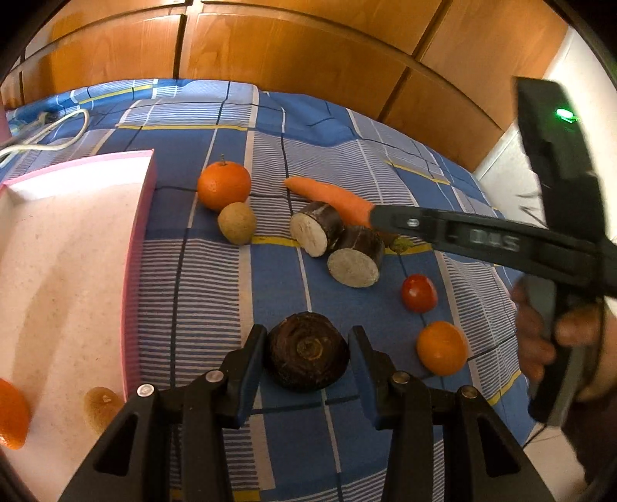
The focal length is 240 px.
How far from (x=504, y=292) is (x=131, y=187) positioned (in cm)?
42.7

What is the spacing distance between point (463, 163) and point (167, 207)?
2.253 ft

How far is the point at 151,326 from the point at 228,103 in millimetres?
264

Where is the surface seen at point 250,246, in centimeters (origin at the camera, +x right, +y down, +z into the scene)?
(-3.7, -1.5, 15.5)

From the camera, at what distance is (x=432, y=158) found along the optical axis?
0.36m

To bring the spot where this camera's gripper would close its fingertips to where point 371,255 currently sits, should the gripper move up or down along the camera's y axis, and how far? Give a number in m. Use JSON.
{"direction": "up", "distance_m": 0.043}

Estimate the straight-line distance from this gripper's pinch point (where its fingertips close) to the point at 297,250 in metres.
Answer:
0.06

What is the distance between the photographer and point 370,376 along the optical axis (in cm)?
7.8

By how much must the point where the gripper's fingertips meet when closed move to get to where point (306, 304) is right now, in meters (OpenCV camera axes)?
(0.000, -0.013, 0.013)

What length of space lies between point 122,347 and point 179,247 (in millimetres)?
79

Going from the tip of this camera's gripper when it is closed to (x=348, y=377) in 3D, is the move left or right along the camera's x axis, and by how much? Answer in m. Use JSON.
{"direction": "right", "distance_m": 0.024}

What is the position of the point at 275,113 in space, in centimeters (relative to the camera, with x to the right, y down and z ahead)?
(-3.7, -19.1, 24.6)

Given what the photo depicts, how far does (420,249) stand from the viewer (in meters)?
0.20

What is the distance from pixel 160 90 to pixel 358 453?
47.9 centimetres

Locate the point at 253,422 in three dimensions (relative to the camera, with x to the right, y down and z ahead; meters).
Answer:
(-0.026, 0.074, 0.095)

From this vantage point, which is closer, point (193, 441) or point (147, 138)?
point (193, 441)

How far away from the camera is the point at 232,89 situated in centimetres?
25.1

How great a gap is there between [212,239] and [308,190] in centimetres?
8.8

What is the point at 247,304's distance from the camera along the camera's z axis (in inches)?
5.18

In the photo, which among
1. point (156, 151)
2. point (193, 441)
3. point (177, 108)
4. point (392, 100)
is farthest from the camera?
point (392, 100)

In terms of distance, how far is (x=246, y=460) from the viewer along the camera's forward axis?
0.08m

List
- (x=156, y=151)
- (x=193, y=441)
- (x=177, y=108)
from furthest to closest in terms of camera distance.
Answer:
(x=177, y=108) → (x=156, y=151) → (x=193, y=441)

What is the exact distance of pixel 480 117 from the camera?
0.37m

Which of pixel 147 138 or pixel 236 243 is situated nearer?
pixel 236 243

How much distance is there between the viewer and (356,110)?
0.37 m

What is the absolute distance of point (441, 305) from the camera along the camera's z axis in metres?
0.18

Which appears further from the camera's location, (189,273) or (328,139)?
(328,139)
